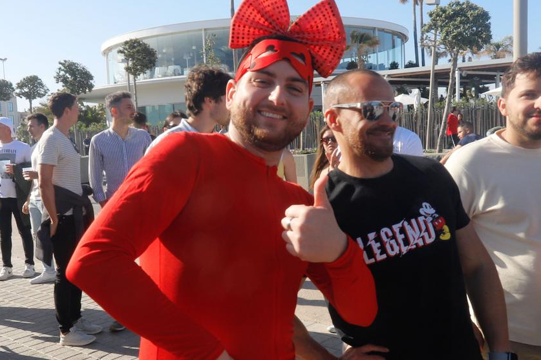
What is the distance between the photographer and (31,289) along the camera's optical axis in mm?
7983

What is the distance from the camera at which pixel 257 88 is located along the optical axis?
5.33 feet

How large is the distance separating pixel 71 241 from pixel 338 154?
4070 mm

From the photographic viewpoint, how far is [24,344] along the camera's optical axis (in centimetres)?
579

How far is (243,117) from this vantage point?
163 centimetres

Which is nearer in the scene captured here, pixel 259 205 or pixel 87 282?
pixel 87 282

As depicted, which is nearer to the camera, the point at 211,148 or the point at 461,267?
the point at 211,148

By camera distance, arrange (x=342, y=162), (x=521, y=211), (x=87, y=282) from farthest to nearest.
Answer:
1. (x=521, y=211)
2. (x=342, y=162)
3. (x=87, y=282)

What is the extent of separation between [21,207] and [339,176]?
23.6 feet

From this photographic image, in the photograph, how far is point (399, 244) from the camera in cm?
201

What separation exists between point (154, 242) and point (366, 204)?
0.81 m

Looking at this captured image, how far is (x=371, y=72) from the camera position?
86.1 inches

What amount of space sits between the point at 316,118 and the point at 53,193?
20.8 m

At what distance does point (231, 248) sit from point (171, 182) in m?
0.23

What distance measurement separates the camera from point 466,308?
215 centimetres

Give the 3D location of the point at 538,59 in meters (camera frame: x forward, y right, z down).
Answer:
(2.83, 1.22, -0.55)

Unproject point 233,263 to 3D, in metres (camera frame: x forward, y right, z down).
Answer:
(1.51, -0.09, 0.21)

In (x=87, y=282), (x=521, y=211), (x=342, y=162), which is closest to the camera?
(x=87, y=282)

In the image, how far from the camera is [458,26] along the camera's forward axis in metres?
32.3

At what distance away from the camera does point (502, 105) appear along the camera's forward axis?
2.88 m

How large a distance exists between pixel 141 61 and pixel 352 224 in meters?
41.4

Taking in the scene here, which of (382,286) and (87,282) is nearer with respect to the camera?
(87,282)

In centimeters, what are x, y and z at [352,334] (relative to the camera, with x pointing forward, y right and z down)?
(207, 28, 53)
